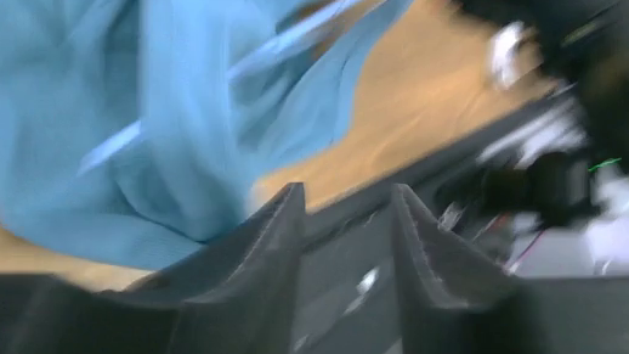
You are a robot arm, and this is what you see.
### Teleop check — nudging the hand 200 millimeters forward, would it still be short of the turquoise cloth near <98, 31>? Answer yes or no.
No

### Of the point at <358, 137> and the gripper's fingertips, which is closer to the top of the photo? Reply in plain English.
The point at <358, 137> is nearer the top of the photo than the gripper's fingertips.

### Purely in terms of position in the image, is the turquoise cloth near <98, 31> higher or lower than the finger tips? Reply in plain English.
In the image, the turquoise cloth near <98, 31> appears higher than the finger tips.

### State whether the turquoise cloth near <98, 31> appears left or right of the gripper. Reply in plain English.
With respect to the fingers, the turquoise cloth near <98, 31> is located on the left.

